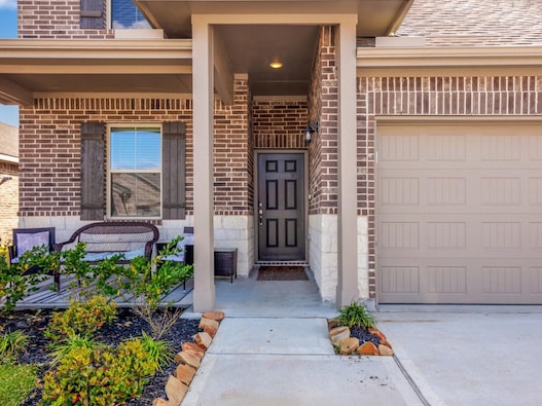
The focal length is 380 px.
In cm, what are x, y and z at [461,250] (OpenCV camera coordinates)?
(220, 55, 436)

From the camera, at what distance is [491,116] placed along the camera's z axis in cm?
423

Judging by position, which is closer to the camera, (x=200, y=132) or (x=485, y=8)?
(x=200, y=132)

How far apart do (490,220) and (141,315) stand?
3.90m

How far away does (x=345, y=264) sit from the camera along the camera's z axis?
3.92 m

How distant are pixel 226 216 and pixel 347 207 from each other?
247cm

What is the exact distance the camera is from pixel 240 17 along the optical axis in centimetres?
395

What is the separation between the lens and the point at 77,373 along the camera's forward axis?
217 centimetres

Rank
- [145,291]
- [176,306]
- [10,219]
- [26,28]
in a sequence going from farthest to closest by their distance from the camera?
[10,219]
[26,28]
[176,306]
[145,291]

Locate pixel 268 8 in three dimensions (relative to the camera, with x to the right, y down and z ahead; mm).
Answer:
(-18, -1933, 3833)

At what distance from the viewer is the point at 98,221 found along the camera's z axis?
5967 mm

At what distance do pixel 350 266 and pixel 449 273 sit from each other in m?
1.35

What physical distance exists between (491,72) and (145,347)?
440 centimetres

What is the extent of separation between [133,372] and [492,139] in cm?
433

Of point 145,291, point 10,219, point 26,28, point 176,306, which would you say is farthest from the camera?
point 10,219

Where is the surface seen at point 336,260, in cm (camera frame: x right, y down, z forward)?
(74, 64, 423)

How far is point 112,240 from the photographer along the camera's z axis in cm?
570

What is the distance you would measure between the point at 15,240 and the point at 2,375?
2969mm

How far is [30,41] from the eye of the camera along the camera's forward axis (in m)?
4.25

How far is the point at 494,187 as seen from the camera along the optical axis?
4364 millimetres

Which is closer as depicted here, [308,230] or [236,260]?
[236,260]

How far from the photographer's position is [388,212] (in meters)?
4.38

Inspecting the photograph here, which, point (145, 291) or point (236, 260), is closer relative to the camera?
point (145, 291)
